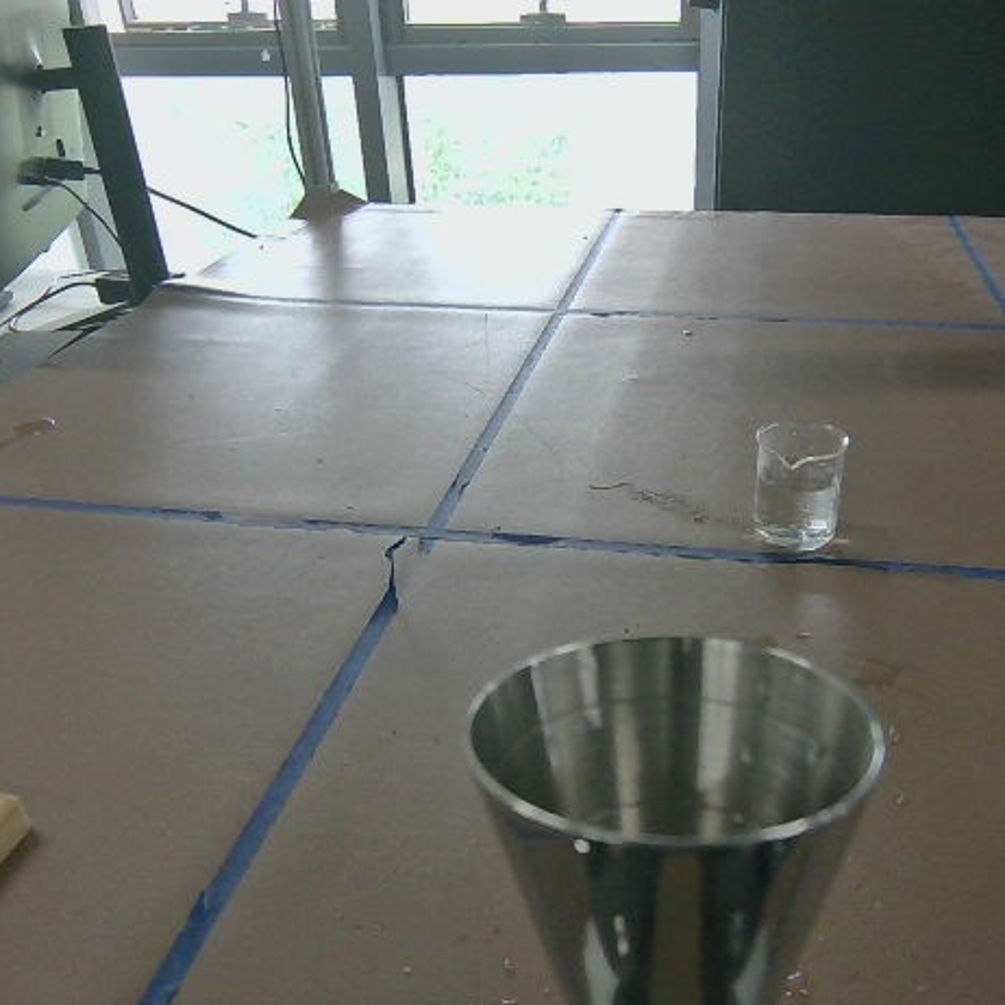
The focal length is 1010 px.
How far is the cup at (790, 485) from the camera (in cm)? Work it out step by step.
True span ≈ 4.5 cm
Edges: (755, 484), (838, 488)
Apparent span = √((838 − 755)² + (488 − 484)²) = 83 px
Distance from the camera = focal length × true span ÷ apparent span = 1010 × 4.5 ÷ 83 = 54.8 cm
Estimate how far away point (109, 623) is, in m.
0.510
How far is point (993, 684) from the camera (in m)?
0.459
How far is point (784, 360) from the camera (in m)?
0.812
